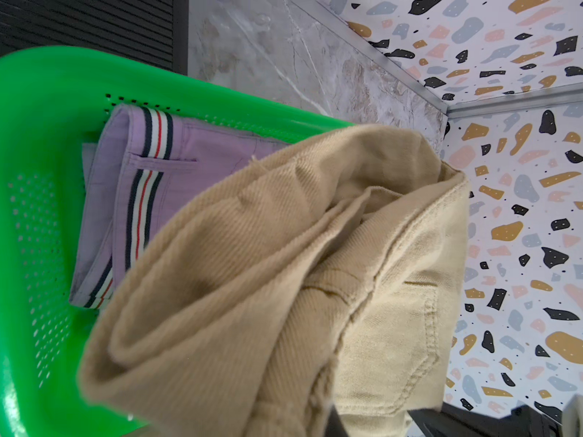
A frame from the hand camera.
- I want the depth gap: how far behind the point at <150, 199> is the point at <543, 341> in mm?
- Compared with the point at <150, 199>, the point at <543, 341> is farther from the lens by 406 mm.
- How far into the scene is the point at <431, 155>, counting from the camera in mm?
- Looking through the camera, the point at <431, 155> is about 148 mm away.
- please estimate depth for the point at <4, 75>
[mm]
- Looking through the camera, the point at <4, 75> is about 111 mm away.
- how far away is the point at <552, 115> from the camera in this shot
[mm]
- The point at <552, 115> has a depth from the camera of 574 mm.
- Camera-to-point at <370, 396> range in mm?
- The point at <370, 396> appears at a camera distance of 178 mm.
